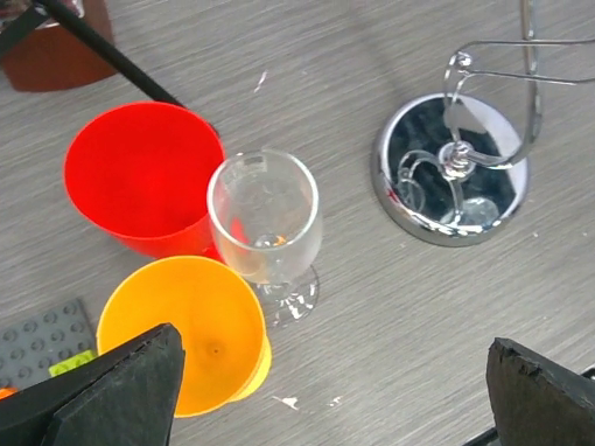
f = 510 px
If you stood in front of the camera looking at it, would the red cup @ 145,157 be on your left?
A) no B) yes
A)
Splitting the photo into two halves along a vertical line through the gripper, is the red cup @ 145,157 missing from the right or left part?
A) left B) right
B)
